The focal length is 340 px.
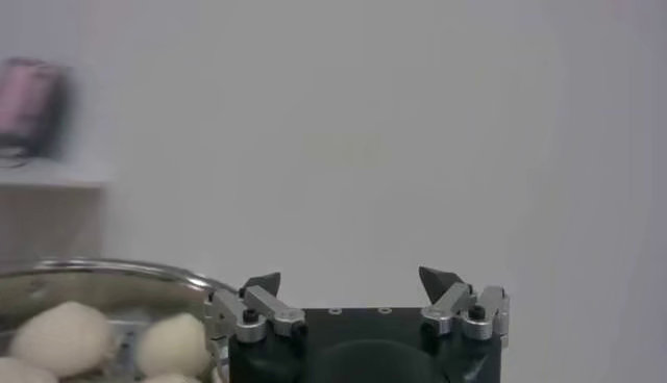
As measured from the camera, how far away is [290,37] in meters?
0.67

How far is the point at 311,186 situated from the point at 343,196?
6.6cm

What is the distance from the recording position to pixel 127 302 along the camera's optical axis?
40.1cm

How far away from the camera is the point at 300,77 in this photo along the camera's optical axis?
0.65 meters

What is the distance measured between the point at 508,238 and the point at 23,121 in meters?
1.26

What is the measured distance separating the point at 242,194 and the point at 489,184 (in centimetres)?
45.0

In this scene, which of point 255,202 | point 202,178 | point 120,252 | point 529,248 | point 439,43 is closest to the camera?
point 529,248

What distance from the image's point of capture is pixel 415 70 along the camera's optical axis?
21.62 inches

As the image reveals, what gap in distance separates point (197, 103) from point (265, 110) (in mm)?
191

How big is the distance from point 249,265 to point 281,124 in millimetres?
279

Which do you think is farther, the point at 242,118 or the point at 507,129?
the point at 242,118

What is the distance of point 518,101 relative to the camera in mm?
490

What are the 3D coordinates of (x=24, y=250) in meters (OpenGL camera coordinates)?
(-0.897, -0.151, -0.977)

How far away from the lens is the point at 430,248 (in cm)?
51.3

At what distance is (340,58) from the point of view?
0.61m

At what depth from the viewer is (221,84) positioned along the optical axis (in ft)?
2.41

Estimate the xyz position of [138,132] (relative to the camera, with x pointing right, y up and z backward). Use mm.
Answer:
(-485, 160, -835)

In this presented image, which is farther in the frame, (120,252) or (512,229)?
(120,252)

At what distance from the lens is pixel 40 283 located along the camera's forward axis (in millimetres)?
353

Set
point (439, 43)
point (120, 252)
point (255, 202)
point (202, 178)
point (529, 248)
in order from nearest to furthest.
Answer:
1. point (529, 248)
2. point (439, 43)
3. point (255, 202)
4. point (202, 178)
5. point (120, 252)

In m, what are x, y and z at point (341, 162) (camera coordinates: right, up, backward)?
(0.009, 0.060, -0.594)

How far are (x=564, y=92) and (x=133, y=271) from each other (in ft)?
1.98
